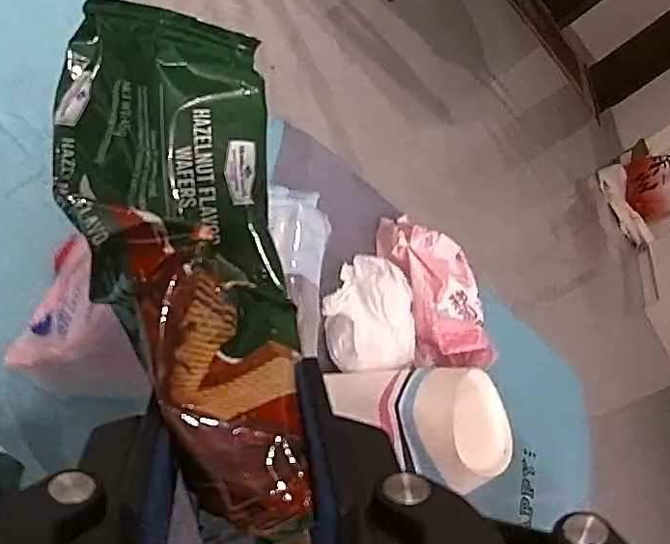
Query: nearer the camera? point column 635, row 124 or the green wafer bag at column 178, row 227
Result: Between point column 635, row 124 and the green wafer bag at column 178, row 227, the one that comes first in depth is the green wafer bag at column 178, row 227.
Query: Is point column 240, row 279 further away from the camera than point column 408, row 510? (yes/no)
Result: yes
